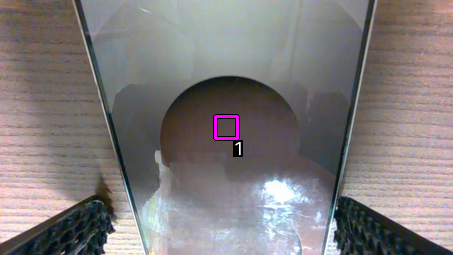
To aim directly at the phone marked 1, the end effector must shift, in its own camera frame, up.
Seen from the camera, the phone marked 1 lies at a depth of 3.0 inches.
